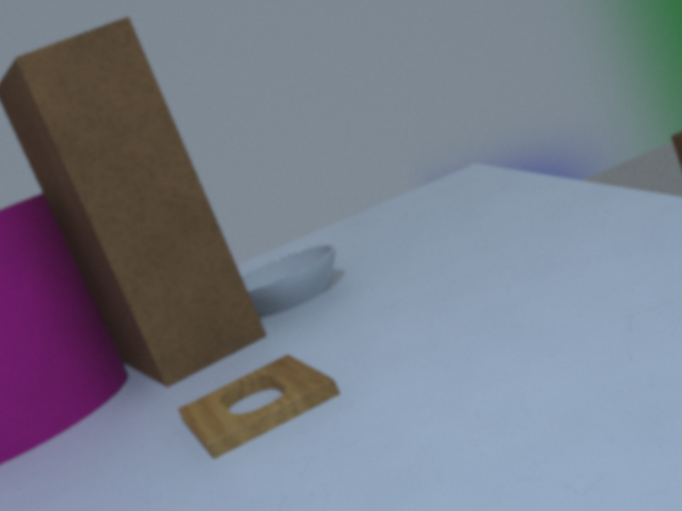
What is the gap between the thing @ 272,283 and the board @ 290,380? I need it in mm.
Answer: 134
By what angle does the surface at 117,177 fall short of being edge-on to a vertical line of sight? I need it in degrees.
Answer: 0
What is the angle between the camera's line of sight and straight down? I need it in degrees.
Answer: 79
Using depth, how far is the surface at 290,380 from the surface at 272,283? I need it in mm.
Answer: 189
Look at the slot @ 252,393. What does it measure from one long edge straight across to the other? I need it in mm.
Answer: 32
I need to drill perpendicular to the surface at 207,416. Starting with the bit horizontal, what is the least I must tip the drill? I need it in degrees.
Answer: 90
